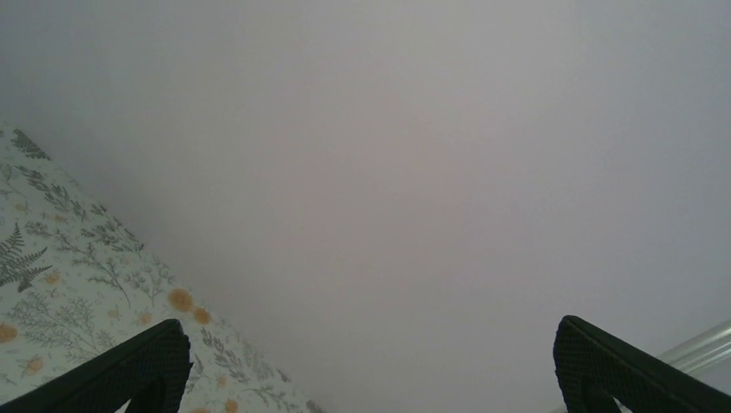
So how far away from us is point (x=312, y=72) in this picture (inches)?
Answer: It's roughly 18.4 inches from the lens.
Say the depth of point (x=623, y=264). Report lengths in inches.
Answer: Point (x=623, y=264) sits about 20.0 inches away.
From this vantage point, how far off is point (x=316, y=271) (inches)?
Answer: Maybe 22.1 inches.
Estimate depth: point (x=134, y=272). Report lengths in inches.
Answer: 20.9 inches.
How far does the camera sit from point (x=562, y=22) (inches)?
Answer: About 16.6 inches.
